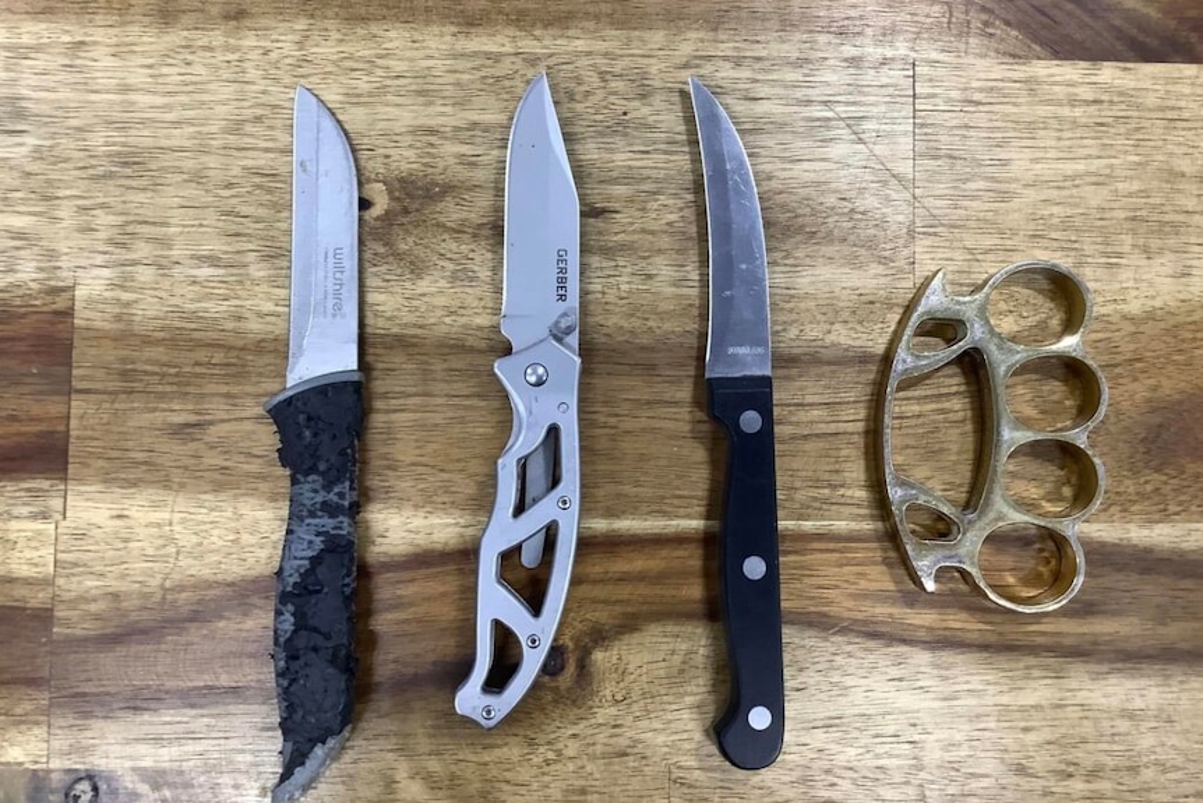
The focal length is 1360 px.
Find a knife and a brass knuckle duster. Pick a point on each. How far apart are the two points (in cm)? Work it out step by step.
Knife: pixel (745, 441), depth ≈ 41.4 cm
Brass knuckle duster: pixel (995, 435), depth ≈ 42.5 cm
Gap across the image ≈ 7.9 cm
Depth gap = 42.5 − 41.4 = 1.1 cm
Distance = √(gap across the image² + depth gap²) = √(7.9² + 1.1²) = 8.0 cm
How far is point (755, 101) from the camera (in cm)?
44.0
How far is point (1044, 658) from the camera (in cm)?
42.9
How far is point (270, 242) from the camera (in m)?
0.429
